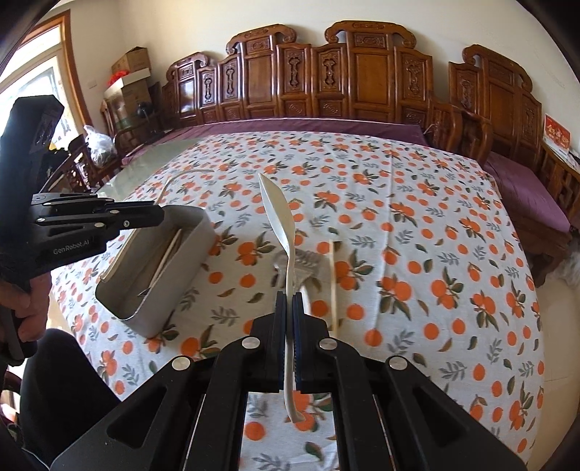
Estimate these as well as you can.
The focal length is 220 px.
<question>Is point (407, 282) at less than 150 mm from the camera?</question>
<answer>No</answer>
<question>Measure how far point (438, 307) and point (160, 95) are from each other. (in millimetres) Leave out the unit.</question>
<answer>2396</answer>
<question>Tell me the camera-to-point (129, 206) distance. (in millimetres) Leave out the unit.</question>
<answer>147</answer>
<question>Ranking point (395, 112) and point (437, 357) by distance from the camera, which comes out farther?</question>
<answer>point (395, 112)</answer>
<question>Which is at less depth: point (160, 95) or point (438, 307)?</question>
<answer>point (438, 307)</answer>
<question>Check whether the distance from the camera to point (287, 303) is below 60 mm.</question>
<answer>No</answer>
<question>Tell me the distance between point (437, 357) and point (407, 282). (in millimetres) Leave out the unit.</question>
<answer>105</answer>
